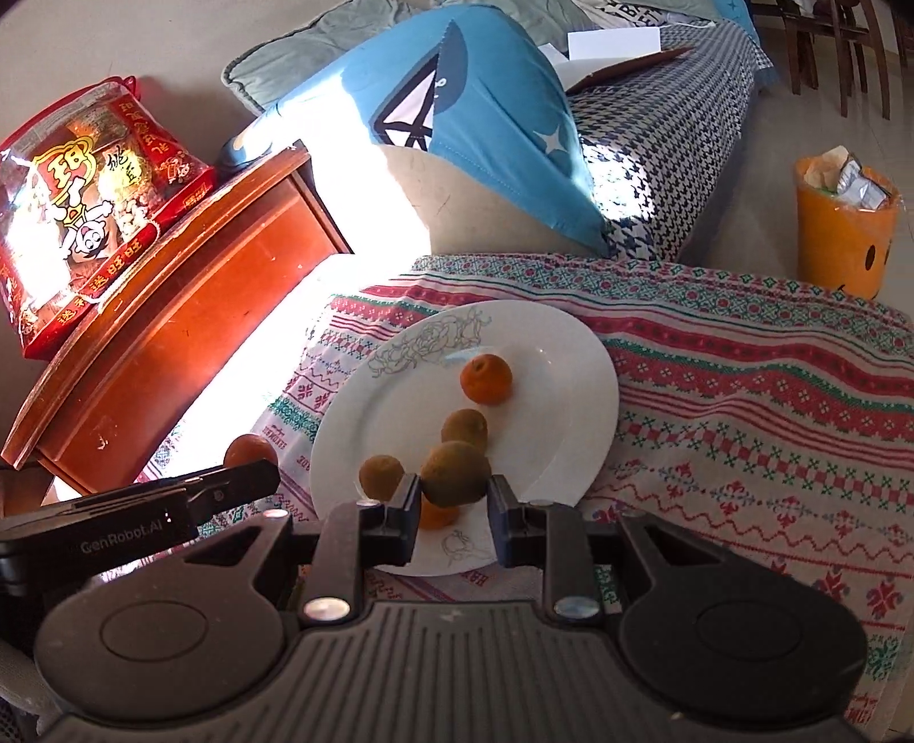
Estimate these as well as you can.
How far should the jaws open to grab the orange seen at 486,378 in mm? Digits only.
31

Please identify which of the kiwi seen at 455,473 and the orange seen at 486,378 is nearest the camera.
kiwi

